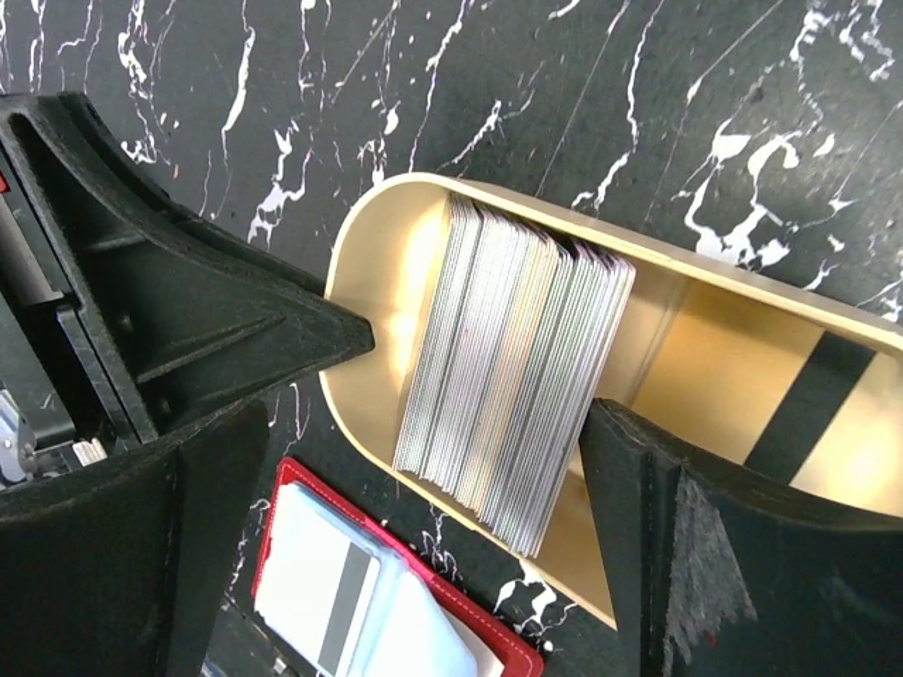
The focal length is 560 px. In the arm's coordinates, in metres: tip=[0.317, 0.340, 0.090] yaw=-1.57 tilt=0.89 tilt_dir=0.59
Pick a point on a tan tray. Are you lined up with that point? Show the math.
Tan tray: pixel (716, 337)
Spot straight below the gripper: (450, 395)
Gap right in the image ≈ 0.062 m
Gap up in the image ≈ 0.016 m
Image right, in the arm's axes = (cos(yaw), sin(yaw)) = (cos(-1.57), sin(-1.57)) = (0.001, -1.000)
Image up, in the arm's axes = (-sin(yaw), cos(yaw)) = (1.000, 0.001)
Move = gap right × image right + gap up × image up = 0.062 × (0.001, -1.000) + 0.016 × (1.000, 0.001) = (0.016, -0.062) m
Goal = tip + move = (0.317, 0.340) + (0.016, -0.062) = (0.333, 0.278) m
Distance to move = √(0.016² + (-0.062)²) = 0.064 m
Lined up (within 0.02 m)? 0.064 ≥ 0.02, so no
